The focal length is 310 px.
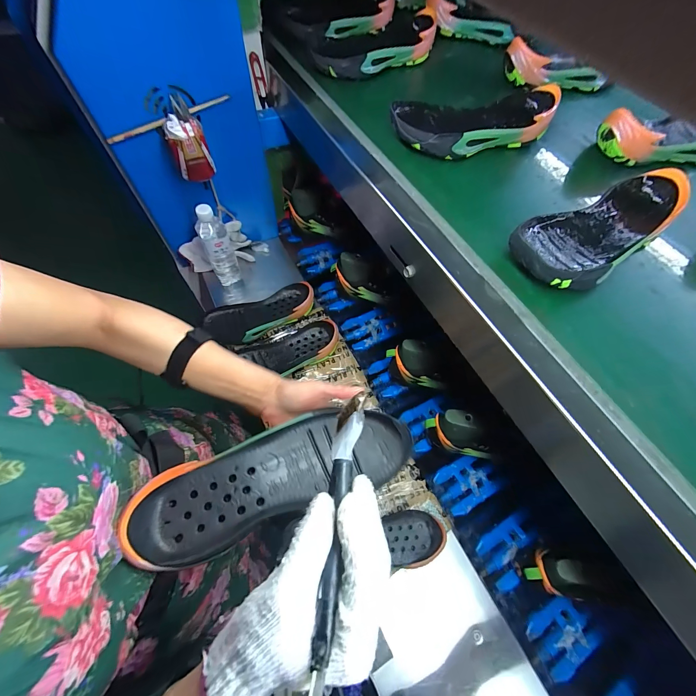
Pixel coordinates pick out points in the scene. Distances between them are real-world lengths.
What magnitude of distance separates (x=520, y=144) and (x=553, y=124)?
0.15m

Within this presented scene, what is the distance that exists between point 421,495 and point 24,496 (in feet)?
1.90

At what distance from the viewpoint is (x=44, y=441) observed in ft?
0.59

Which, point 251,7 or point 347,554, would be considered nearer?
point 347,554

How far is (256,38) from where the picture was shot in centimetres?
55.4

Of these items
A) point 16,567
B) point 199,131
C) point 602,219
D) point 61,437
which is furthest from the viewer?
point 199,131

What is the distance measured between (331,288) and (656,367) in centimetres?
66.4

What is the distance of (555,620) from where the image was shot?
561 mm

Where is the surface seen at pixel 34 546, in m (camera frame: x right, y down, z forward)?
(-0.161, 0.102, 0.159)

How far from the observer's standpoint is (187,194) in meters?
0.68

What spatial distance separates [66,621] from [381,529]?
184 millimetres

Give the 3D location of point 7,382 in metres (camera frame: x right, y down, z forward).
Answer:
(-0.203, 0.021, 0.184)

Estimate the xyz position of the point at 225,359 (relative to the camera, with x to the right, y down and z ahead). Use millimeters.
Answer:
(-151, 15, 380)

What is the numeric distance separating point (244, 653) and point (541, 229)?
49.7cm

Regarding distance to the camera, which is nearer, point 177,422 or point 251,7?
point 177,422

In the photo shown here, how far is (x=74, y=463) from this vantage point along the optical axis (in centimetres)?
18.8

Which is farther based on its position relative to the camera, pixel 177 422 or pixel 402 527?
pixel 402 527

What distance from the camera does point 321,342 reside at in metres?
0.71

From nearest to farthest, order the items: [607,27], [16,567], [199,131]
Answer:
[16,567], [199,131], [607,27]

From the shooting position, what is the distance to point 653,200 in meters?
0.42

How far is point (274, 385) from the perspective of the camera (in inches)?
15.09

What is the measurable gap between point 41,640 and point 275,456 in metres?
0.20

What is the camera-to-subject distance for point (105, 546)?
0.20m
